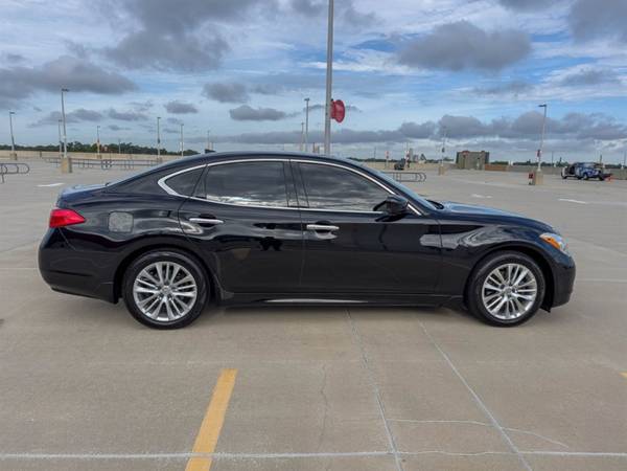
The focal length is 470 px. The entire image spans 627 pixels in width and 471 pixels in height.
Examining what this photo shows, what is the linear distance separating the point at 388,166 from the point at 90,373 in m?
75.2

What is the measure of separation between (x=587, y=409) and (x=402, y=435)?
4.50 ft

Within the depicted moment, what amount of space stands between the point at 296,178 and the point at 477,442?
108 inches

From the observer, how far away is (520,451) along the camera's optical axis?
2768 millimetres

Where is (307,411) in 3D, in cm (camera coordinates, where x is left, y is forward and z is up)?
(4, 313, -116)

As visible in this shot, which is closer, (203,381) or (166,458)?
(166,458)

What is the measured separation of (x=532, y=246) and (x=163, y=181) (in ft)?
11.9

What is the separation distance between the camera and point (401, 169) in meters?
64.9

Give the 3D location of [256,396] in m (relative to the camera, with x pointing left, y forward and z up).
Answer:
(0.40, 3.32, -1.12)

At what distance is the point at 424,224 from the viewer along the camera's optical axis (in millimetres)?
4551

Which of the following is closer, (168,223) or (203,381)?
(203,381)

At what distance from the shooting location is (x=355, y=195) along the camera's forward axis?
4.58m

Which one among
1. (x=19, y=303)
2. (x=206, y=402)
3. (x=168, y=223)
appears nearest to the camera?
(x=206, y=402)

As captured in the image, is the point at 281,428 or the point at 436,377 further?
the point at 436,377

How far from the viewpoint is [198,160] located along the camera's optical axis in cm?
461

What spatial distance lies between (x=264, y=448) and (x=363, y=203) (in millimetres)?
2502

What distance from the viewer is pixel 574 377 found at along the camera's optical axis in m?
3.72

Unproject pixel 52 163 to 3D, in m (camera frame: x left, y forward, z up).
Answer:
(31.38, 57.06, 8.62)

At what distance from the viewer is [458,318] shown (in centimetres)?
498

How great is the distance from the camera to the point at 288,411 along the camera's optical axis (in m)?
3.13

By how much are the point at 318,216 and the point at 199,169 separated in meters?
1.24

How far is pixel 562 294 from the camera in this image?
15.6ft

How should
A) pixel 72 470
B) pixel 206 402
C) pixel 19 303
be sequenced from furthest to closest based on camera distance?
pixel 19 303
pixel 206 402
pixel 72 470
